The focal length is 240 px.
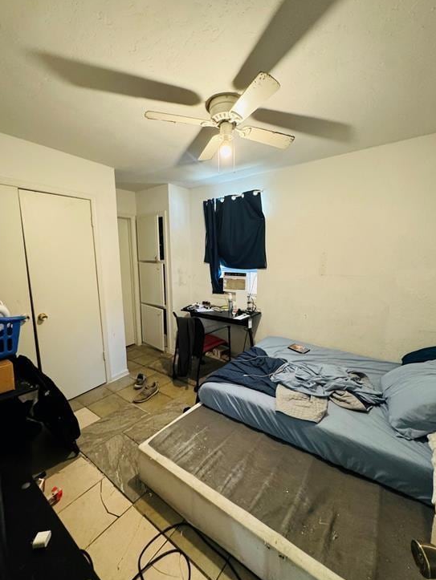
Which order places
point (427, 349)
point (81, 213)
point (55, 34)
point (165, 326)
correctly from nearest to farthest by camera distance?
point (55, 34)
point (427, 349)
point (81, 213)
point (165, 326)

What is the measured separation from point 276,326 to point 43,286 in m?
2.64

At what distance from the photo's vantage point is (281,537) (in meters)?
1.05

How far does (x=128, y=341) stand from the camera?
4.09 meters

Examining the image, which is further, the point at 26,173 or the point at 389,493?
the point at 26,173

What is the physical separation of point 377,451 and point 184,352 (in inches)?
75.7

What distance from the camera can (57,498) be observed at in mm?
1525

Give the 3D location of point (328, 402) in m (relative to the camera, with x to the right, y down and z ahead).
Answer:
(0.77, 0.78, 1.66)

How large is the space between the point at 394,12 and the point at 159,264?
10.5ft

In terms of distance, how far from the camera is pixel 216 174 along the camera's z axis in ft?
9.95

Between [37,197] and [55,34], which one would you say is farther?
[37,197]

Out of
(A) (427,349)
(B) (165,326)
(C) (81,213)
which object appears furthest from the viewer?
(B) (165,326)

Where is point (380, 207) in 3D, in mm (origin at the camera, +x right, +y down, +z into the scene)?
(1600, -818, 2321)

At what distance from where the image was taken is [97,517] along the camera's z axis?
1.44 m

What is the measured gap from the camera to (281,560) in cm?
101

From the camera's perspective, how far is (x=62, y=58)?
1219 mm

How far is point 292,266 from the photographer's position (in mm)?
2926

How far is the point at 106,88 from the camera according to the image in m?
1.43

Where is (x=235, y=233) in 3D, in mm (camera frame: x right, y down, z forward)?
(247, -784, 3274)

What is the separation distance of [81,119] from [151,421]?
2.57 metres

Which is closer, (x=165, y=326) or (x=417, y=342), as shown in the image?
(x=417, y=342)

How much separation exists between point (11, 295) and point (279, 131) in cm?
270

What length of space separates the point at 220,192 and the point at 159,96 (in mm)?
1933
